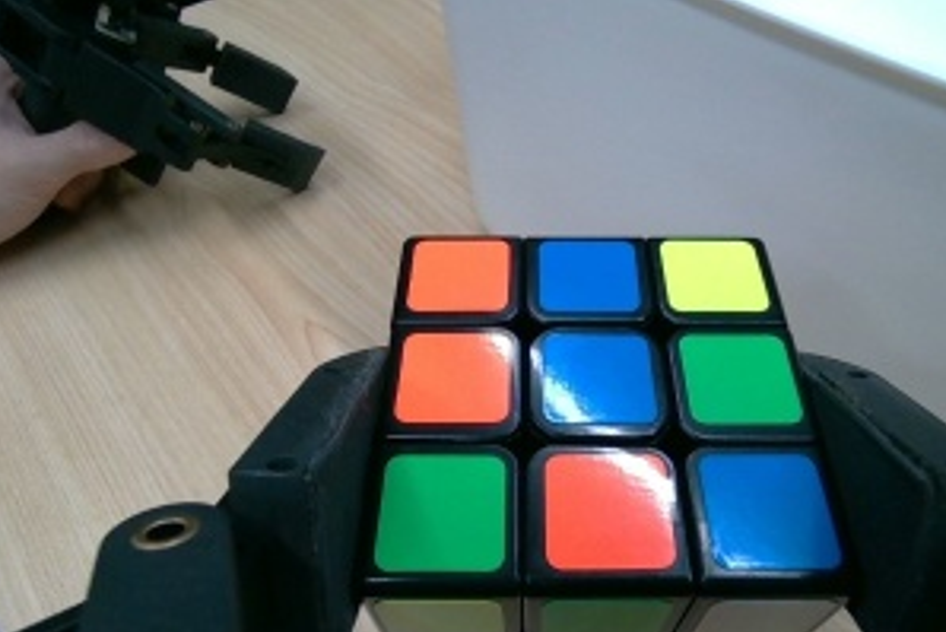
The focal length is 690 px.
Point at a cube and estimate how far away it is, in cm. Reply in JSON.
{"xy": [604, 414], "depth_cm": 9.1}
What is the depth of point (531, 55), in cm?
20.1
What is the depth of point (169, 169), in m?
0.362
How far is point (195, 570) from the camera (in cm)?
6.1
